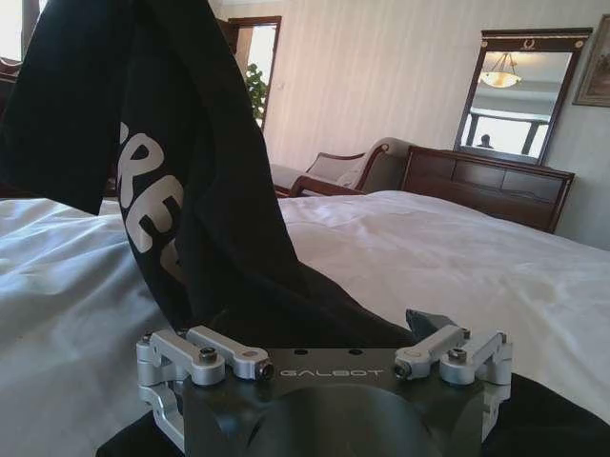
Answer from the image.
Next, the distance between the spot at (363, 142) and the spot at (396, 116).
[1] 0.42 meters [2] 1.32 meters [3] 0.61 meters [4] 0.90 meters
1
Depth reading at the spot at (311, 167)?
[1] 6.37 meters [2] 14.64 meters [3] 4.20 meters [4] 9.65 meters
3
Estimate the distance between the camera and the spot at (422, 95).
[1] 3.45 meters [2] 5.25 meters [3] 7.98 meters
1
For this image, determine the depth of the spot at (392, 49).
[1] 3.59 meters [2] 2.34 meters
1
